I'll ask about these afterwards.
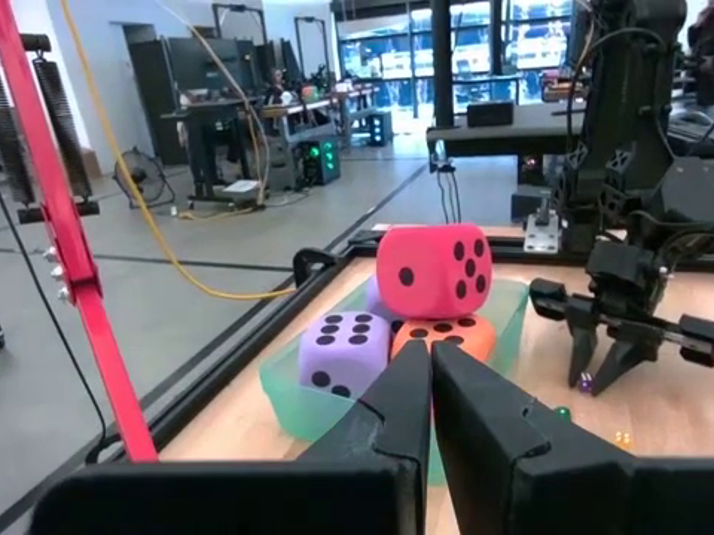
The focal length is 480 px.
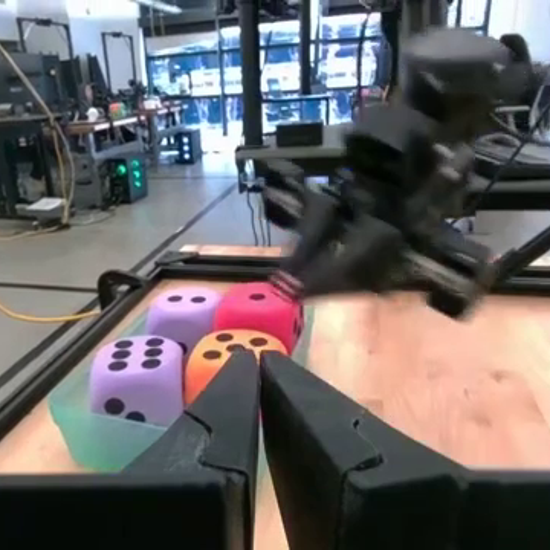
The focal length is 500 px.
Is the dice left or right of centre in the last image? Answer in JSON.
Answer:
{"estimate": "left"}
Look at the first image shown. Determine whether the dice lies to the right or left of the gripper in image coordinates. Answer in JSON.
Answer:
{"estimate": "right"}
